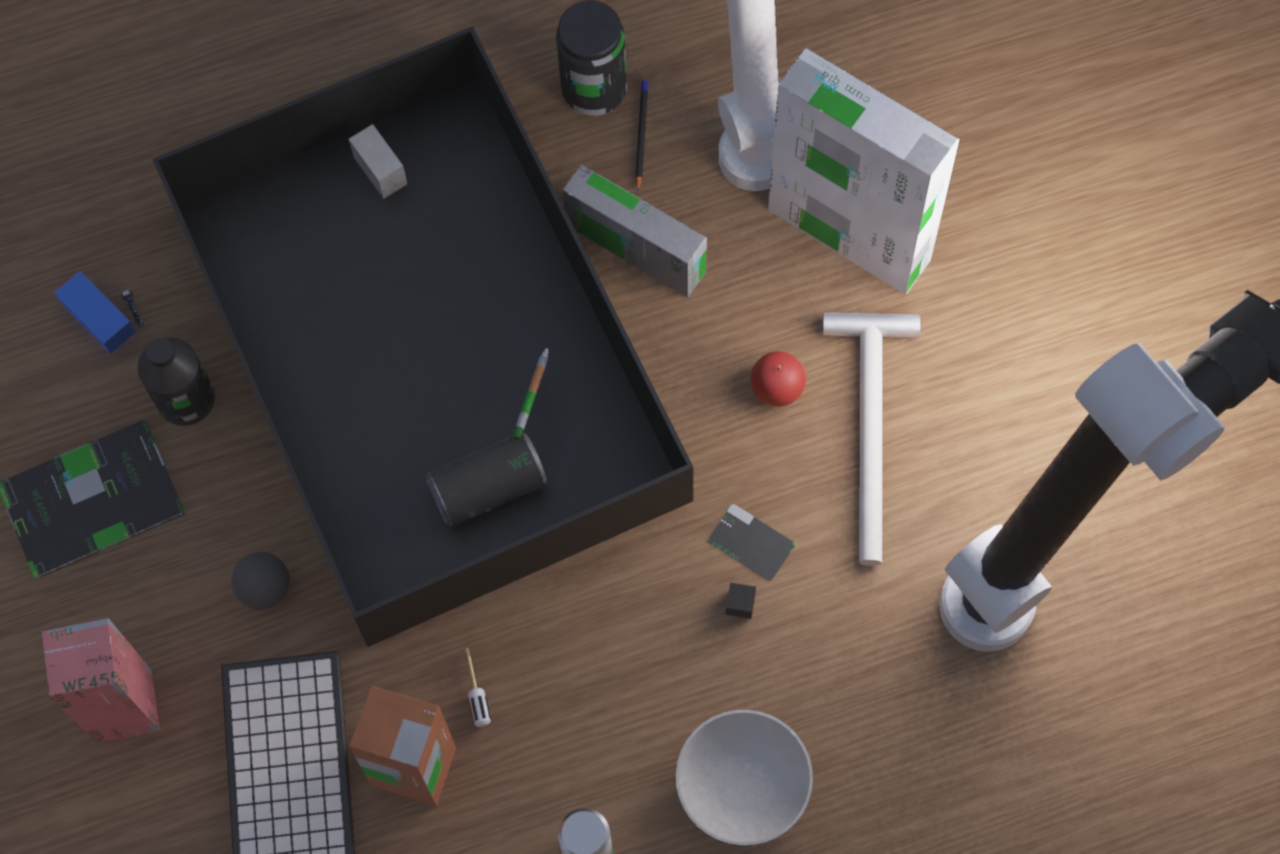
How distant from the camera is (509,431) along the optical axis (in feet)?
9.133

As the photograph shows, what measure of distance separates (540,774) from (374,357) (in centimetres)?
52.7

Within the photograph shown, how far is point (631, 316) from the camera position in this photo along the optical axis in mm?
2833

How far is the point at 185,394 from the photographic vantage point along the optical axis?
106.90 inches

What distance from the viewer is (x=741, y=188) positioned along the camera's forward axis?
2.882m

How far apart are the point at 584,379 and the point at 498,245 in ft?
0.650

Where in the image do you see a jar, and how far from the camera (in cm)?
(591, 58), 279.1 cm

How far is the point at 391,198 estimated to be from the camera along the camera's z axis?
288.7 centimetres

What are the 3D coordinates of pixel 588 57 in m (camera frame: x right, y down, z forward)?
(-0.059, -0.423, 2.789)

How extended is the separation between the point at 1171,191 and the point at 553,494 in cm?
81.7

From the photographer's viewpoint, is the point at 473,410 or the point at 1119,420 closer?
the point at 1119,420

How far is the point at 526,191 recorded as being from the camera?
2.887 m

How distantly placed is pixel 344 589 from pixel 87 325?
0.478 m

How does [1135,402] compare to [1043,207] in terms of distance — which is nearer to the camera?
[1135,402]

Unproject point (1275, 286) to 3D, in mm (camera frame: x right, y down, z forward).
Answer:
(740, -164, 2832)

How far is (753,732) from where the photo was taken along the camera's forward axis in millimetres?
2643

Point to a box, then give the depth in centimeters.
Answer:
(100, 680), 247.2 centimeters

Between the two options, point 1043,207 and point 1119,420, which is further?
point 1043,207

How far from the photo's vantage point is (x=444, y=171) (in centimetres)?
289.8
